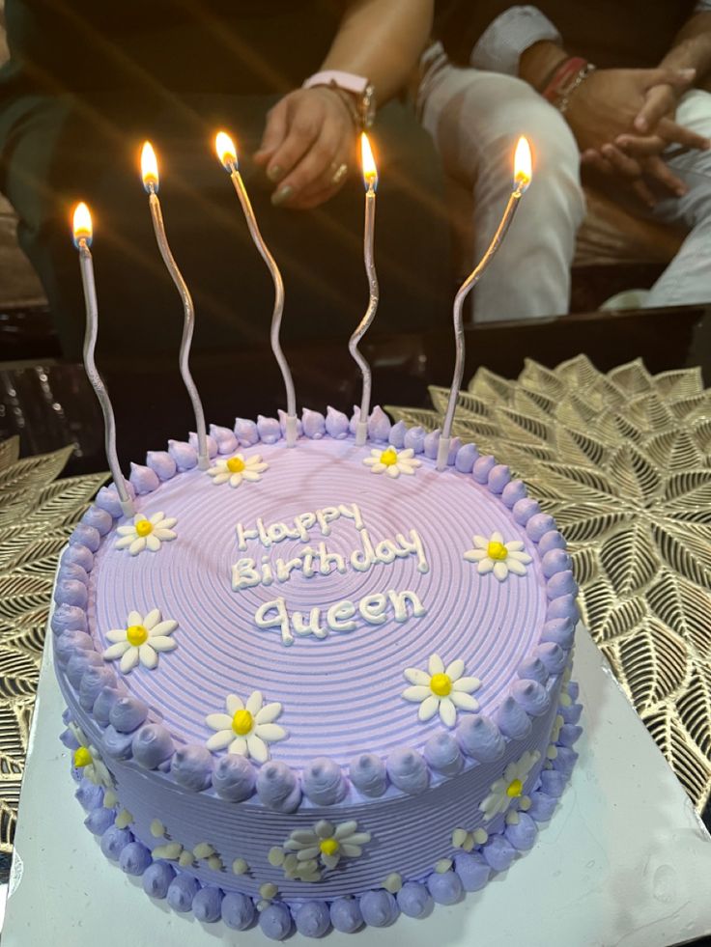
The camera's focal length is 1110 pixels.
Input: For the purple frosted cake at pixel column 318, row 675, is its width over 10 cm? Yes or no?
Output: yes
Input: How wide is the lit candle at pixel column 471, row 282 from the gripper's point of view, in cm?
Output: 0.5 cm
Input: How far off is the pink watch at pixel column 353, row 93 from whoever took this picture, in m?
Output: 0.837 m
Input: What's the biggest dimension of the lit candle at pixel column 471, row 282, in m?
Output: 0.156 m
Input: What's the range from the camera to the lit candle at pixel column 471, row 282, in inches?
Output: 21.1 in
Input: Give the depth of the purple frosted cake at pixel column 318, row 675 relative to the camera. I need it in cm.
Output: 48.7 cm
